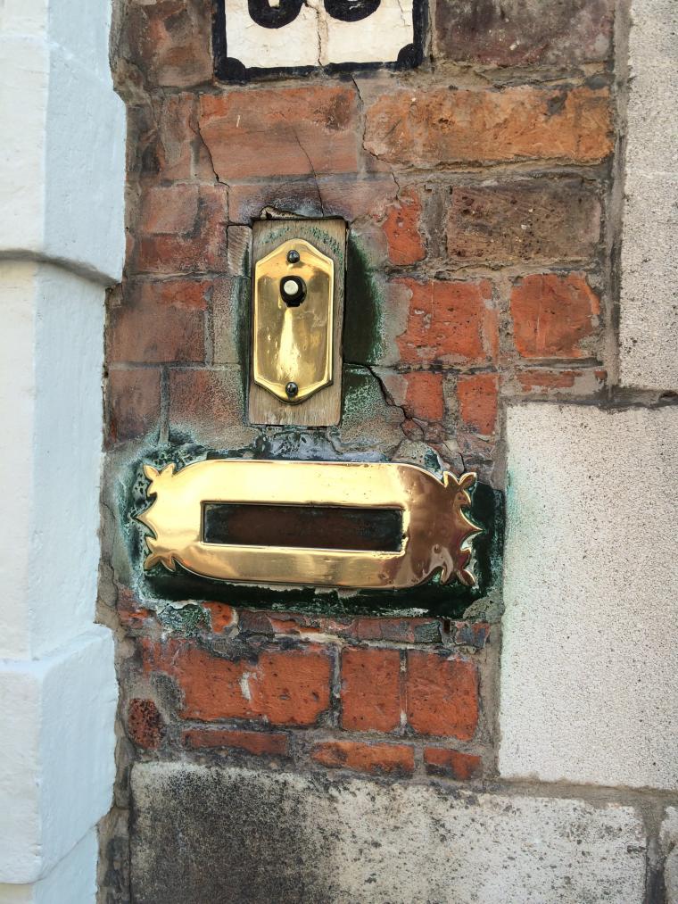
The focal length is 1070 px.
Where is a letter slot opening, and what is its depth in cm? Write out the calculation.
Location: (303, 526)
Endpoints: (202, 523), (401, 532)
Apparent size = √((401 − 202)² + (532 − 523)²) = 199 px
Real size ≈ 17.3 cm
Depth = focal length × real size / apparent size = 1070 × 17.3 / 199 = 93.0 cm
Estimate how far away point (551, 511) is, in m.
0.913
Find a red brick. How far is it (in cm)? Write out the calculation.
Location: (488, 125)
Endpoints: (367, 127), (609, 123)
Apparent size = √((609 − 367)² + (127 − 123)²) = 242 px
Real size ≈ 20.9 cm
Depth = focal length × real size / apparent size = 1070 × 20.9 / 242 = 92.4 cm
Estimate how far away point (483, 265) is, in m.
0.924
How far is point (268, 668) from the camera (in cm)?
95.3
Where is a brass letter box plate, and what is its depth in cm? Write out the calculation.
Location: (312, 492)
Endpoints: (138, 516), (477, 530)
Apparent size = √((477 − 138)² + (530 − 516)²) = 339 px
Real size ≈ 29.3 cm
Depth = focal length × real size / apparent size = 1070 × 29.3 / 339 = 92.5 cm
